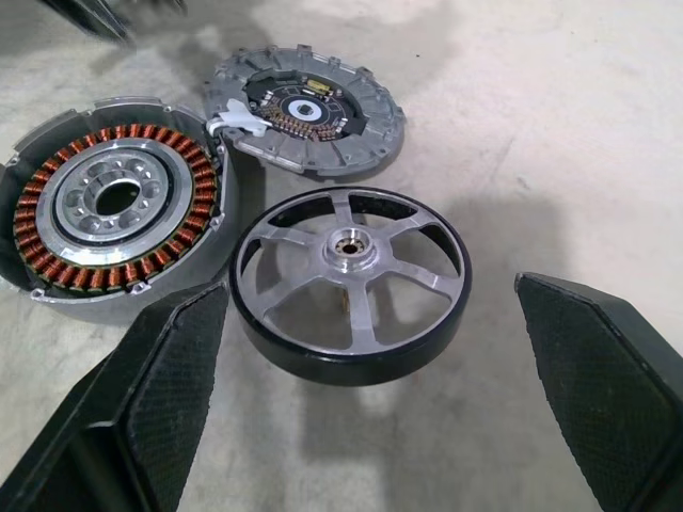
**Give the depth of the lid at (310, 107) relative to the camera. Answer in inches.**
It's 7.4 in away.

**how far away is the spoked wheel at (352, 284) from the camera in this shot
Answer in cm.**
Around 12.8 cm.

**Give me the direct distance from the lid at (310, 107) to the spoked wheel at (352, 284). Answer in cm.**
roughly 9.6 cm

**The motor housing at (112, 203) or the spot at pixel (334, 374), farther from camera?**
The motor housing at (112, 203) is further away.

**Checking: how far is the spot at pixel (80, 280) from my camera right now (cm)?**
13.4 cm.

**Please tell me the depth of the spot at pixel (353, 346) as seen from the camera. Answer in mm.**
114 mm from the camera.

